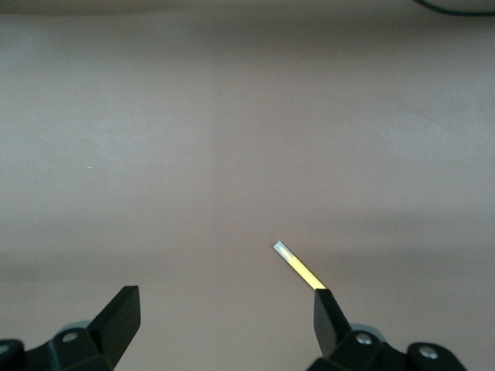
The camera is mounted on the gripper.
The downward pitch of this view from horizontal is 85 deg.
